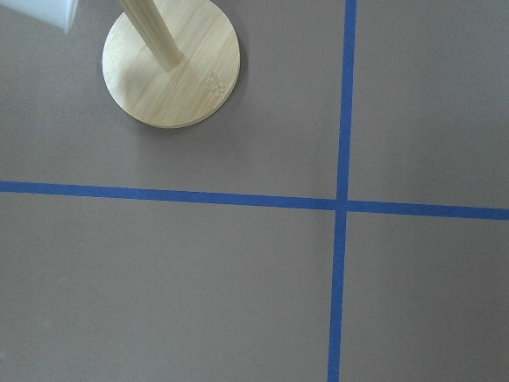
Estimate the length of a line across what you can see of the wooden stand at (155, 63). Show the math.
True size ≈ 12.8 cm
Opposite edges: (102, 63), (239, 63)
Size in the image = 239 − 102 = 137 px
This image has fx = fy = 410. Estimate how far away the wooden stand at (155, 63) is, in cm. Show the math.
Depth = focal length × true size / size in the image = 410 × 12.8 / 137 = 38.3 cm
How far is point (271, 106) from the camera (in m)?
0.378
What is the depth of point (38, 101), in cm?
39.3
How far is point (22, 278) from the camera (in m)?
0.383
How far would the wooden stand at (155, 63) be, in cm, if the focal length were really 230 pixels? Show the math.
Depth = focal length × true size / size in the image = 230 × 12.8 / 137 = 21.5 cm
